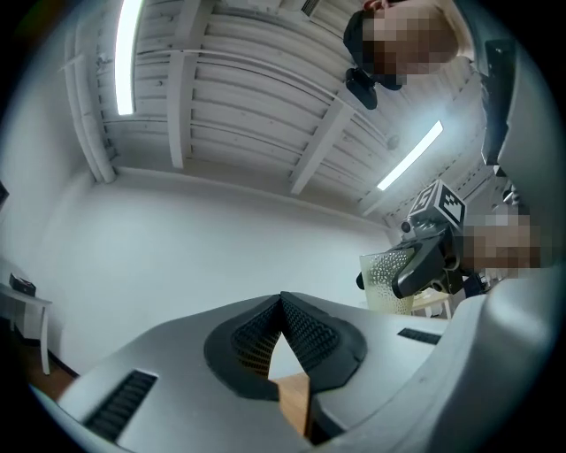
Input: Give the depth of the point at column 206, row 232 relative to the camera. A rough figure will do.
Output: 1.3 m.
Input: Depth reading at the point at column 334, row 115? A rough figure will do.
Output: Roughly 1.0 m from the viewpoint.
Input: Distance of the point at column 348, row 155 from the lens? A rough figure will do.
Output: Maybe 1.6 m.
